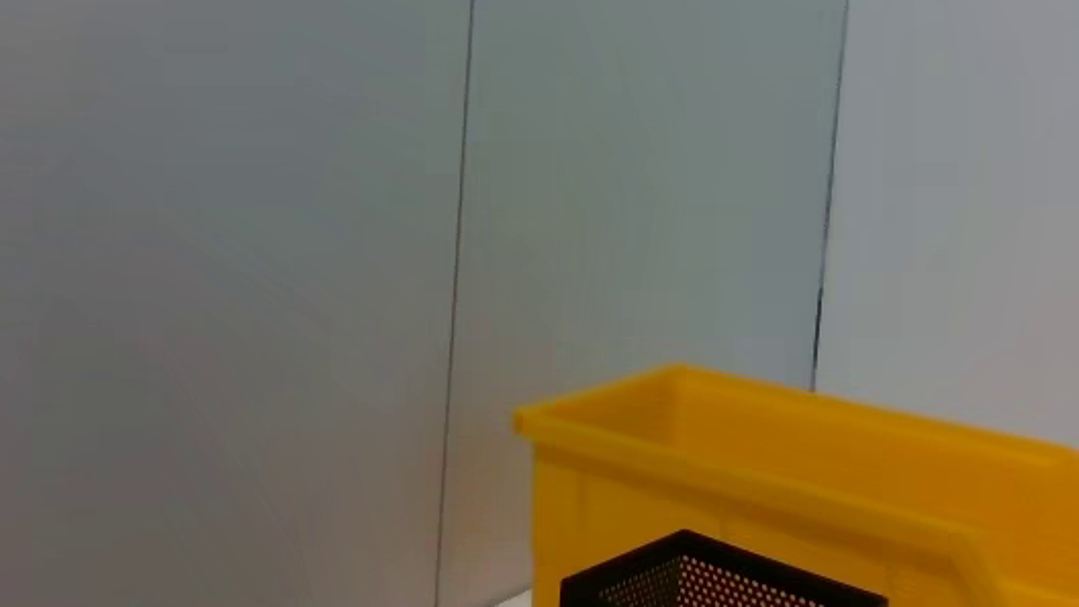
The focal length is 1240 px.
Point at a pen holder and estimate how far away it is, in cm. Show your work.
Pixel: (722, 605)
Edges: (558, 597), (883, 597)
Size in pixels = 883 - 558 = 325 px
Real size: about 9.8 cm
Depth = focal length * real size / size in pixels = 1240 * 9.8 / 325 = 37.4 cm
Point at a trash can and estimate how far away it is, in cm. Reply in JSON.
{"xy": [793, 450], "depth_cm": 57.3}
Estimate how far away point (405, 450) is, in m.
0.555
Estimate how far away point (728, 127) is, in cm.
75.0
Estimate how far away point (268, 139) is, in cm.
47.6
